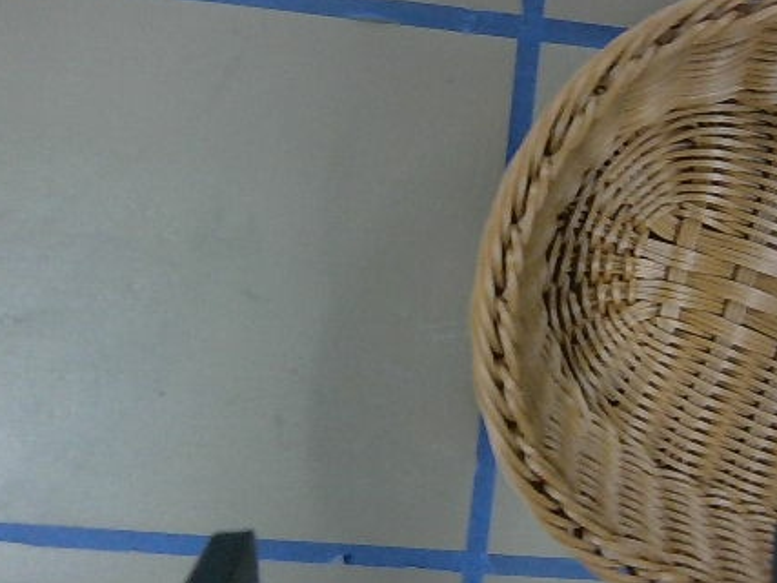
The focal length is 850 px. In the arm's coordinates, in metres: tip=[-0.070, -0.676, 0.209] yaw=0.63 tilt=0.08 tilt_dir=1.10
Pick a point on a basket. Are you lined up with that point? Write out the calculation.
Basket: at (754, 254)
Going straight down, the gripper lands at: (444, 345)
Error right in the image ~ 0.131 m
Error up in the image ~ 0.038 m
Image right, in the arm's axes = (cos(yaw), sin(yaw)) = (cos(0.63), sin(0.63)) = (0.808, 0.589)
Image up, in the arm's axes = (-sin(yaw), cos(yaw)) = (-0.589, 0.808)
Move = error right * image right + error up * image up = 0.131 * (0.808, 0.589) + 0.038 * (-0.589, 0.808) = (0.083, 0.108) m
Goal = tip + move = (-0.070, -0.676) + (0.083, 0.108) = (0.013, -0.568) m
Length of the move = sqrt(0.083**2 + 0.108**2) = 0.136 m
Lined up (within 0.02 m)? 0.136 >= 0.02, so no
